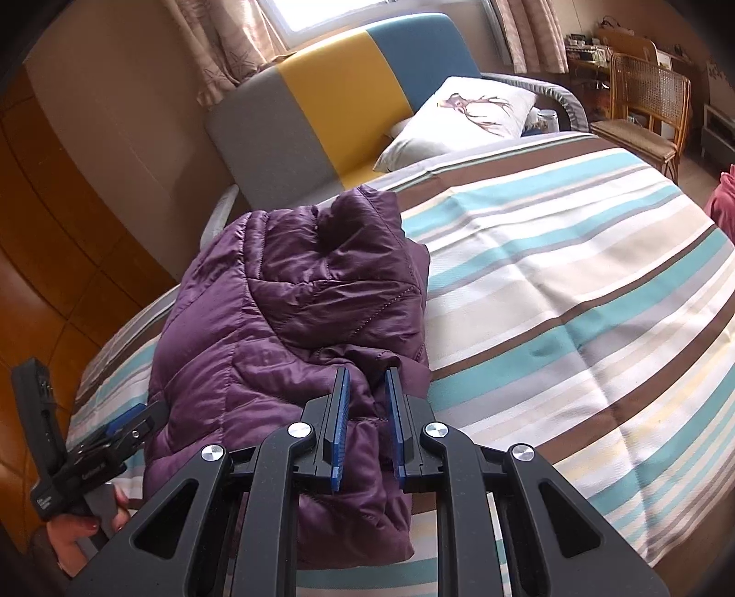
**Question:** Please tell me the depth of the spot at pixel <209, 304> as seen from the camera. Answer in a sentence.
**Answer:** The camera sees the spot at pixel <209, 304> at a depth of 190 millimeters.

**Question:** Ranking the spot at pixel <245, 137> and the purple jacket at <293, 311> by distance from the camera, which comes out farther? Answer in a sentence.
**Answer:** Of the spot at pixel <245, 137> and the purple jacket at <293, 311>, the more remote from the camera is the spot at pixel <245, 137>.

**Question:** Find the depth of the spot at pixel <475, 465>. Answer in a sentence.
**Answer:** In camera coordinates, the spot at pixel <475, 465> has a depth of 61 millimeters.

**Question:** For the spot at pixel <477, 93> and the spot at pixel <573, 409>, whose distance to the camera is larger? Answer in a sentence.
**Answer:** Of the pair the spot at pixel <477, 93> and the spot at pixel <573, 409>, the one farther out is the spot at pixel <477, 93>.

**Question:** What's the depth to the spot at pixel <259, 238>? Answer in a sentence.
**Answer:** The estimated depth of the spot at pixel <259, 238> from the camera is 208 millimeters.

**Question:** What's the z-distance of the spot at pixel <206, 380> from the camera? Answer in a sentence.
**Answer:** From the lens, the spot at pixel <206, 380> is about 155 millimeters away.

